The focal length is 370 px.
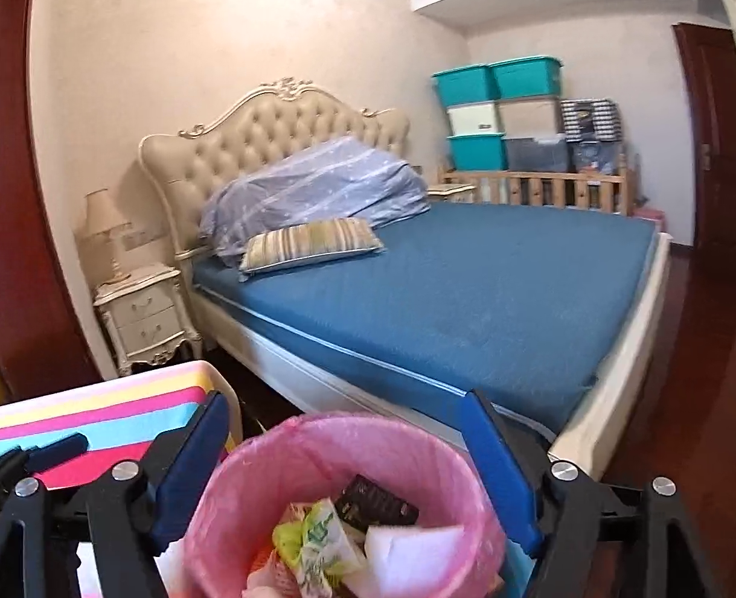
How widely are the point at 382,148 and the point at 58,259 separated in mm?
2462

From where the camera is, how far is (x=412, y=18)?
288.6 cm

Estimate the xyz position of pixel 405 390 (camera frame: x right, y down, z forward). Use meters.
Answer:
(0.085, 0.206, 0.820)

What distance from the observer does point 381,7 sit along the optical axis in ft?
8.624

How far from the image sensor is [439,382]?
0.730 meters

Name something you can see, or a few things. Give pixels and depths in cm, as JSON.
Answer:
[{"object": "blue bed", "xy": [464, 289], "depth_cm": 101.1}, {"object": "pink-lined bin", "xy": [337, 440], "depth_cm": 36.4}]

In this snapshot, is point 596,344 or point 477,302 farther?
point 477,302

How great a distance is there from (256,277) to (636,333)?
134.1 centimetres

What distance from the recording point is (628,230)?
1.364m

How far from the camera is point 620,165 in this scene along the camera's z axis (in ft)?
7.283

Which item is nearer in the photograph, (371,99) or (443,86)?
(371,99)

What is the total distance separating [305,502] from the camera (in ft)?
1.196

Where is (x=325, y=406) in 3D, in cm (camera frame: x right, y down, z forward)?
(-13.0, 33.1, 110.9)

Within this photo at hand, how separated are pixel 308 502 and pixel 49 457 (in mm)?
274

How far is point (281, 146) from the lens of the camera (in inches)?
86.53

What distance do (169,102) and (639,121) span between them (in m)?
3.819

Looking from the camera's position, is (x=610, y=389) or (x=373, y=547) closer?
(x=373, y=547)

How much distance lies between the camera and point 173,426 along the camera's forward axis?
0.404 metres
